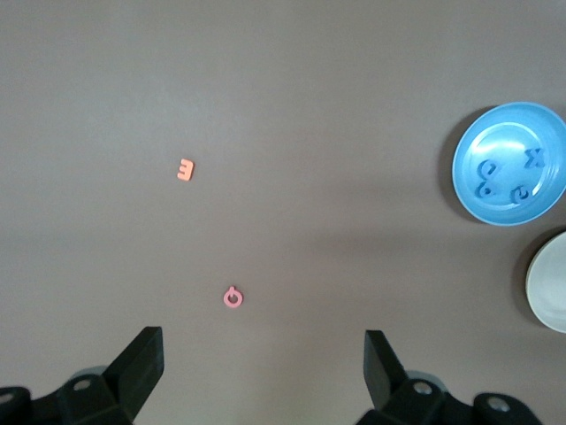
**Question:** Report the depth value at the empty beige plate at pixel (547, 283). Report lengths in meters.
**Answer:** 0.603

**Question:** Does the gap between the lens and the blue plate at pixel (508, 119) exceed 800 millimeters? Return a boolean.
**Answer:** False

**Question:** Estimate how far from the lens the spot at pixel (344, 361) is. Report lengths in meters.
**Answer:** 0.642

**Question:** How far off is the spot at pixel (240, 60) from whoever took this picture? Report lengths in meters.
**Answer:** 0.539

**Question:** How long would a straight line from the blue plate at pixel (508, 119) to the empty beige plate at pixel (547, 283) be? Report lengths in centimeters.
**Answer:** 30.0

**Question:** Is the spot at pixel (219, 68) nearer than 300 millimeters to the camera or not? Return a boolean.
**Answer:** False

